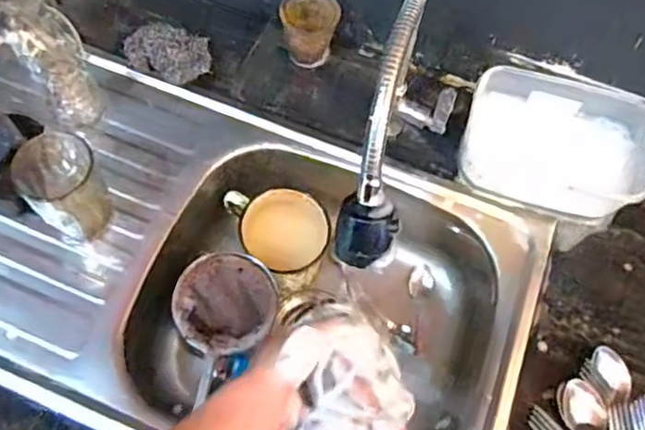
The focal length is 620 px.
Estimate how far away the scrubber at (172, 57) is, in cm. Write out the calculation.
Opposite edges: (126, 37), (211, 71)
True size: about 11.5 cm
Size in pixels = sqrt((211 - 126)^2 + (71 - 37)^2) = 92 px
Depth = focal length * true size / size in pixels = 620 * 11.5 / 92 = 77.5 cm
